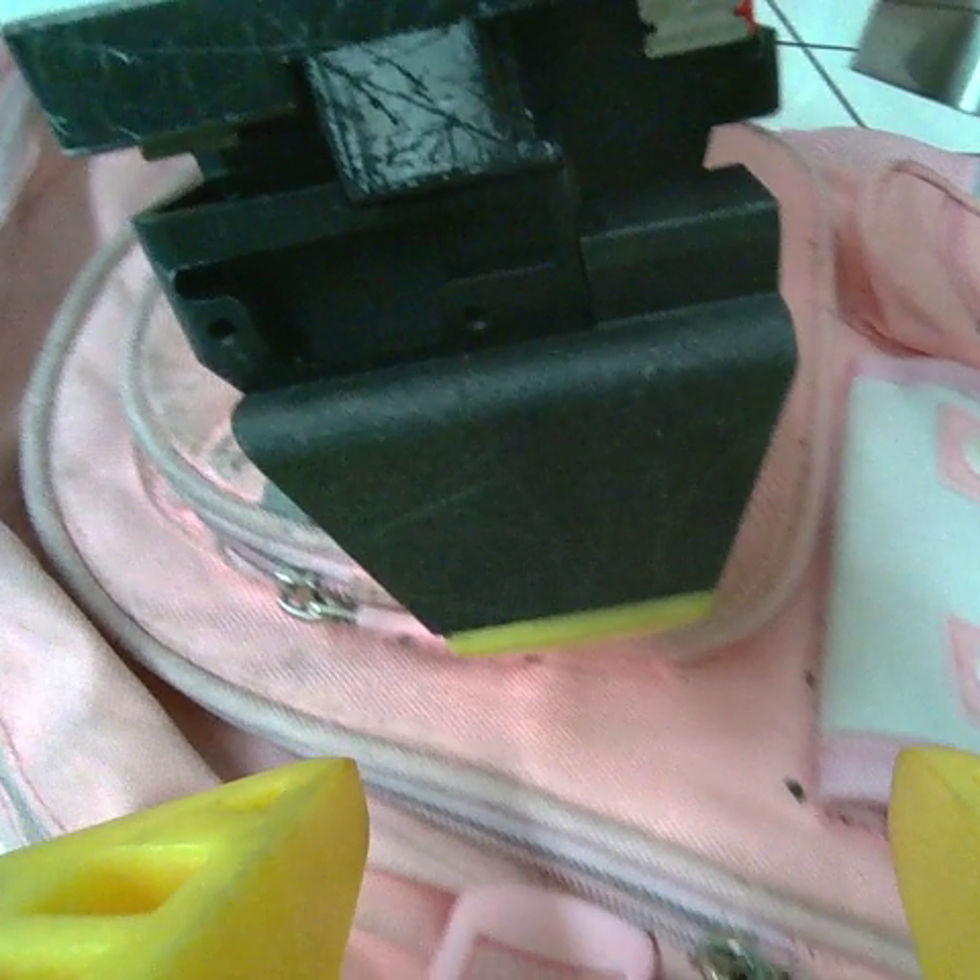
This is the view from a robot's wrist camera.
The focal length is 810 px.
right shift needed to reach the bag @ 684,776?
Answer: yes
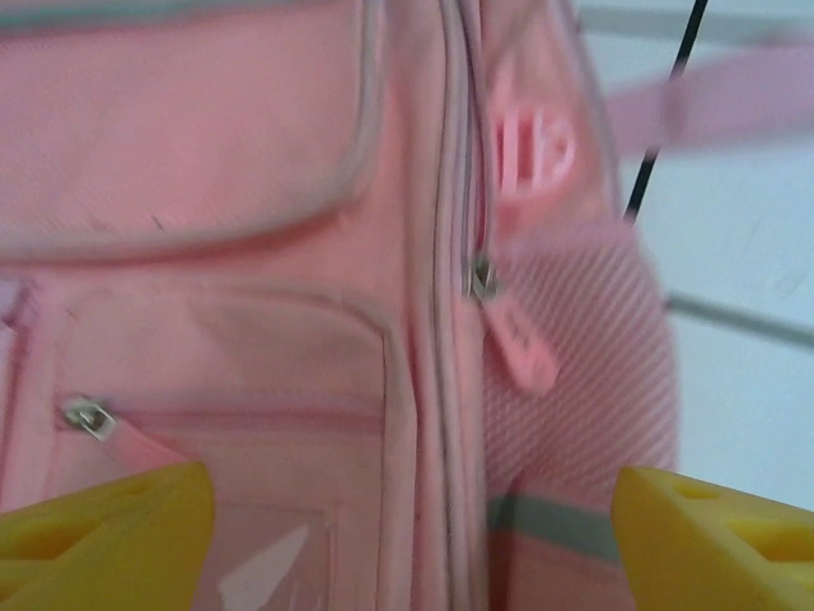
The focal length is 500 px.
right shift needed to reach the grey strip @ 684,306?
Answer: yes
